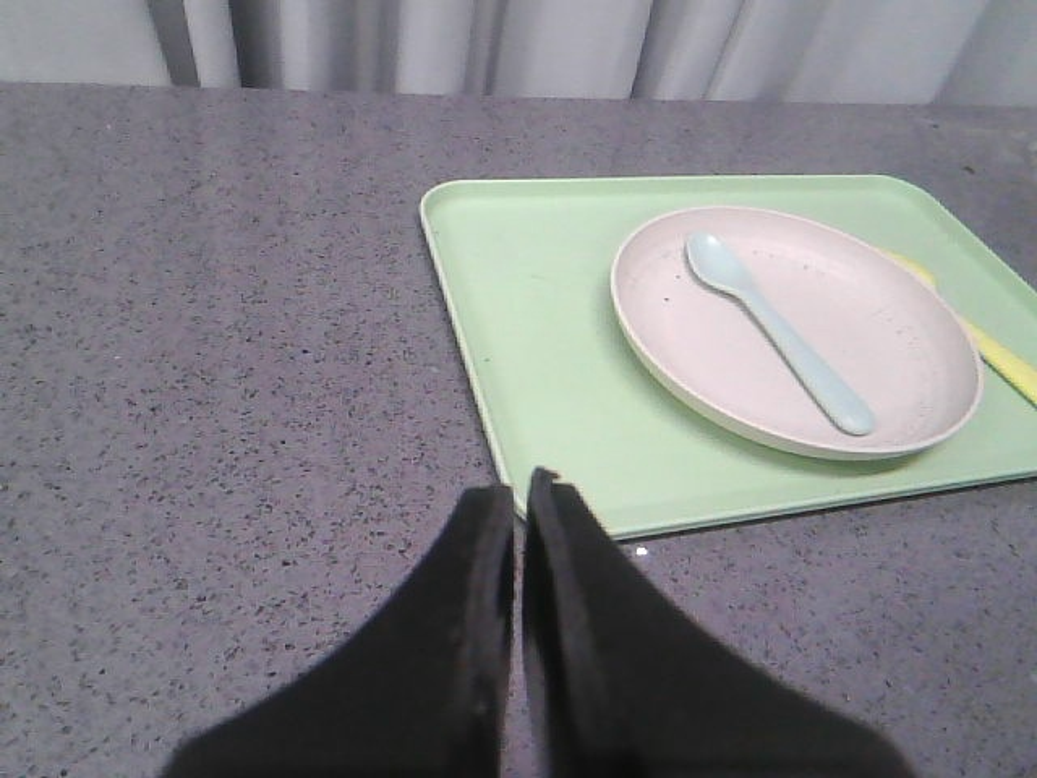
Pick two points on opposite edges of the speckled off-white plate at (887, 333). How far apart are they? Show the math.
Physical size ≈ 19.4 cm
Opposite edges: (615, 263), (976, 407)
Size in pixels = √((976 - 615)² + (407 - 263)²) = 389 px
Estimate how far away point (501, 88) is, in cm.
64.7
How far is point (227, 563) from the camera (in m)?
0.306
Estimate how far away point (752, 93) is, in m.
0.703
